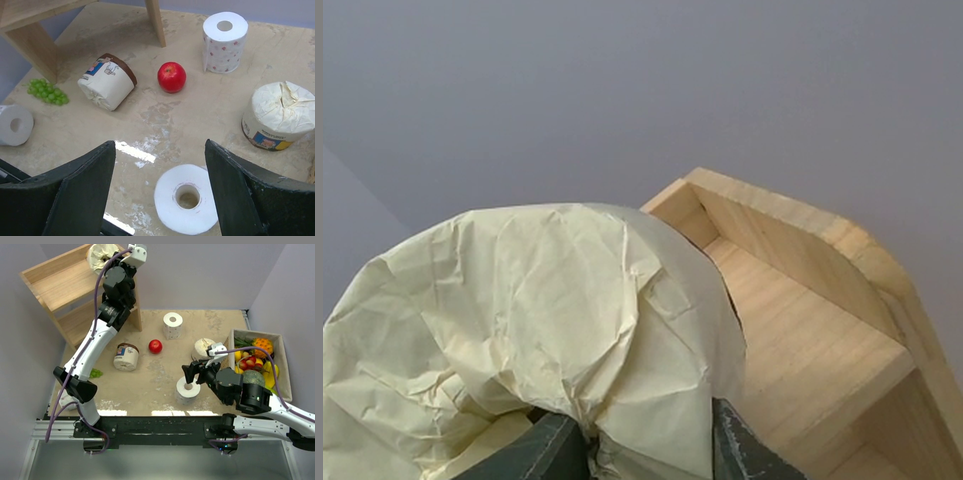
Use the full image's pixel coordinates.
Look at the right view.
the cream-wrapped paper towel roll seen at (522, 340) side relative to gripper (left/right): left
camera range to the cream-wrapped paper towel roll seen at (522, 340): 12.2 cm
